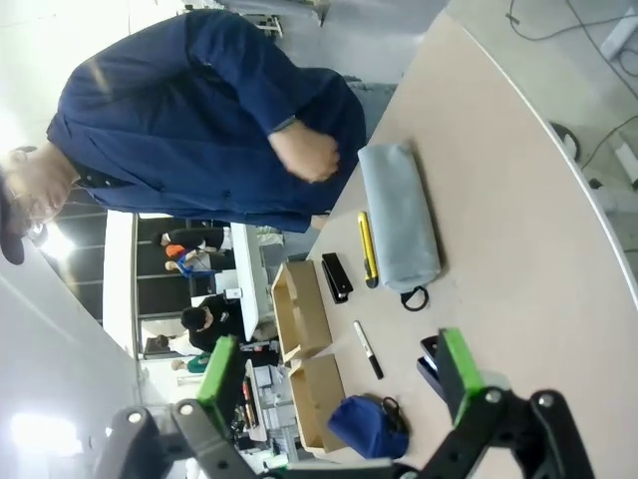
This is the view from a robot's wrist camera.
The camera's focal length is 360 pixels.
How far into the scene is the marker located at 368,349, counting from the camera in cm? around 69.5 cm
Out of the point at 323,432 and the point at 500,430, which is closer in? the point at 500,430
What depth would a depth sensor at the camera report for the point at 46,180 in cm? around 62.9 cm
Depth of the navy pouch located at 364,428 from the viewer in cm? around 63.2 cm
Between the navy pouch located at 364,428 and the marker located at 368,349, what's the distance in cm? around 15.9 cm
